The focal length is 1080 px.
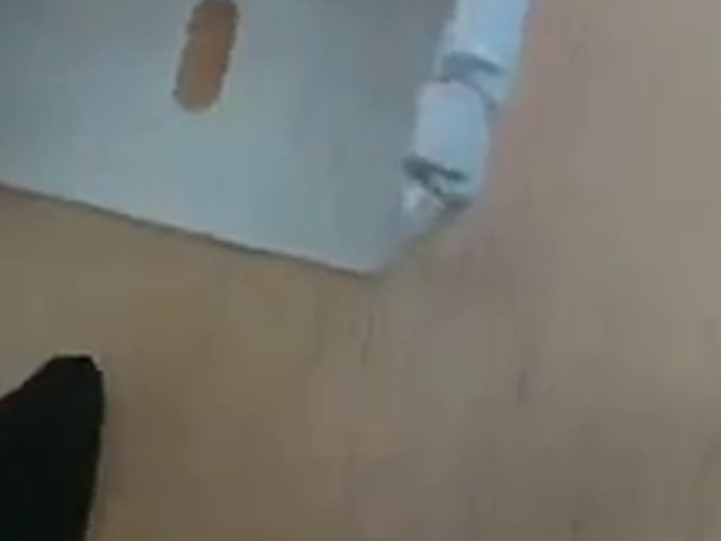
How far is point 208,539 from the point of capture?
104 mm

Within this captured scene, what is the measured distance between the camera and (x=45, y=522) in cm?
9.4

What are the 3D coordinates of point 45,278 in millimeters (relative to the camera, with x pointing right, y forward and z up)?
(-31, 104, -1)

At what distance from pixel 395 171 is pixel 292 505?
0.04 m

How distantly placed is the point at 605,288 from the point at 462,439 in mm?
22

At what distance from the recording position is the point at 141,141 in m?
0.11

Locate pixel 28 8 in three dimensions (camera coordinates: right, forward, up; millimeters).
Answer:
(-33, 108, 26)

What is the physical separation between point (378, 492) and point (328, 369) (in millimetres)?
13

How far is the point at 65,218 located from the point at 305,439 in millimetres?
32

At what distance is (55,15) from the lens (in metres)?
0.11

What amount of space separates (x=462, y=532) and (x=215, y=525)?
0.079 feet

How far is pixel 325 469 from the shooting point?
106 millimetres

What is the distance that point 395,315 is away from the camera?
109mm

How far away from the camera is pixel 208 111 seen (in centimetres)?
10.9

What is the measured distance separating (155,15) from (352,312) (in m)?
0.04

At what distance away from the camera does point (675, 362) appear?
0.368 ft

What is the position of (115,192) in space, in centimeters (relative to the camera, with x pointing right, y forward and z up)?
(-2.4, 10.7, 0.8)

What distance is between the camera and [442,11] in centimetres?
11.3
